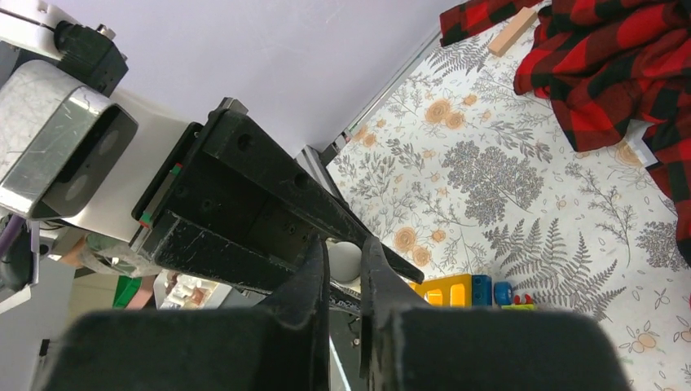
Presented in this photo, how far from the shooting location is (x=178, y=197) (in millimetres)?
146

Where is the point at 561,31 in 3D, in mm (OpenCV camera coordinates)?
(266, -211, 437)

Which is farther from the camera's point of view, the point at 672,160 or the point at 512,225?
the point at 512,225

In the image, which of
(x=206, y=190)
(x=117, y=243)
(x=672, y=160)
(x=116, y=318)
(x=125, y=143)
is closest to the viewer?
(x=116, y=318)

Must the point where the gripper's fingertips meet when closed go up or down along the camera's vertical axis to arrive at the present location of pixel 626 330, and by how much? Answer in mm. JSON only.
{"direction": "down", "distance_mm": 109}

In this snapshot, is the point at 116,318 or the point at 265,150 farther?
the point at 265,150

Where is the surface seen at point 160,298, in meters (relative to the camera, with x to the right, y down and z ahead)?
(-0.513, 0.271, 0.955)

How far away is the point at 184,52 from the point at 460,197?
50.6cm

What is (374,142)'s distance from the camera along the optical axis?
2.175 ft

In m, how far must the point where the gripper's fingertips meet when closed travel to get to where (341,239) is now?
0.026

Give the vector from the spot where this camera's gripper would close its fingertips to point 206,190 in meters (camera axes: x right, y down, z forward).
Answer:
(-0.062, -0.022, 0.006)

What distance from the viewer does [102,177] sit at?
5.16 inches

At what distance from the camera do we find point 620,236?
0.367m

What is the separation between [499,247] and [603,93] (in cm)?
20.3

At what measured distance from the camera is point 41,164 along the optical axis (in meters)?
0.098

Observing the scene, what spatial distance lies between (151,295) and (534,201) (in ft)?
7.719

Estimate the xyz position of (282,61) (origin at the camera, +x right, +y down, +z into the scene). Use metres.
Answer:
(-0.124, -0.257, 0.655)

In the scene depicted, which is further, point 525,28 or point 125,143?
point 525,28

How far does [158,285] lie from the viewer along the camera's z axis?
3.240 ft

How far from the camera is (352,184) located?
2.175 ft

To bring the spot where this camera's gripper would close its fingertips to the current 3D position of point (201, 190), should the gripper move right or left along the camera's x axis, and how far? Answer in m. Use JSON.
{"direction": "left", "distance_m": 0.063}

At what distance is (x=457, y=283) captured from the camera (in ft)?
1.220

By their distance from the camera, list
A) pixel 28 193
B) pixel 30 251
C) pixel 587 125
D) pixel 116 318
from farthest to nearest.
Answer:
pixel 30 251 → pixel 587 125 → pixel 28 193 → pixel 116 318

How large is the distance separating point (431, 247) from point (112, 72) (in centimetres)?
45.3

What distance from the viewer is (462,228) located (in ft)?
1.598

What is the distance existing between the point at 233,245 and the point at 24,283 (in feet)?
2.148

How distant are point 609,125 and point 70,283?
2.716 m
